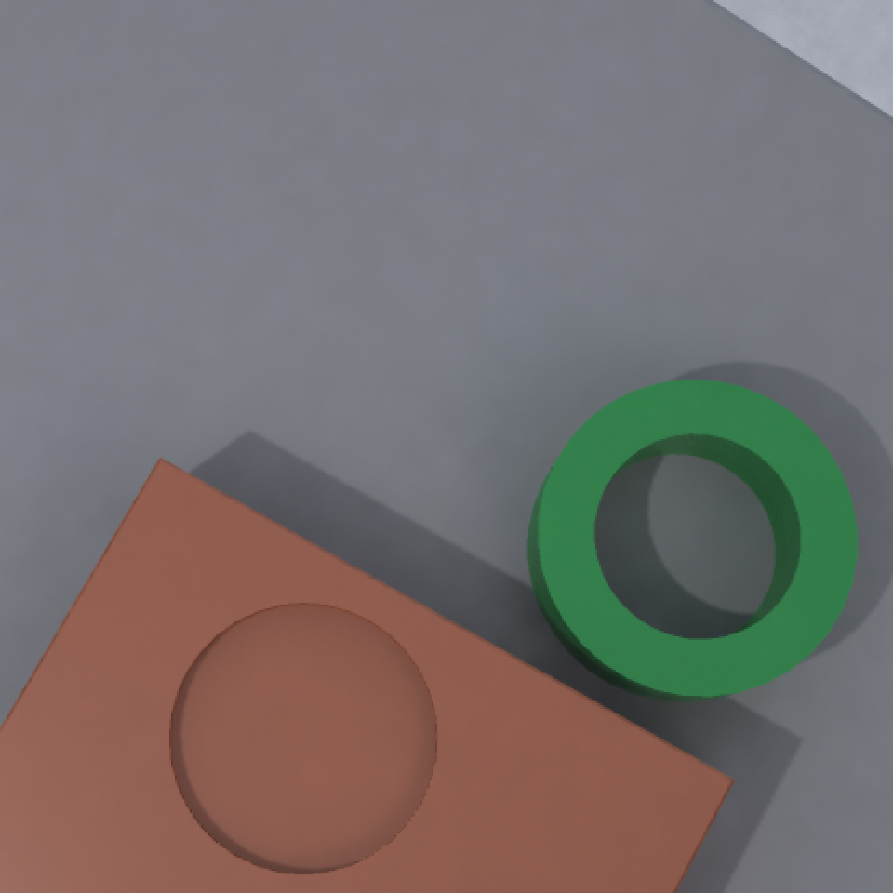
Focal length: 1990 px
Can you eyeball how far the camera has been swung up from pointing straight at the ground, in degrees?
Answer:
10°
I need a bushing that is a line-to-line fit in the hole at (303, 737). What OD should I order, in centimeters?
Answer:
4 cm
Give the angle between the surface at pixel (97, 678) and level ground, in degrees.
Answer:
0°
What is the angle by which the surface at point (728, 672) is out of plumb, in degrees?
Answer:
90°
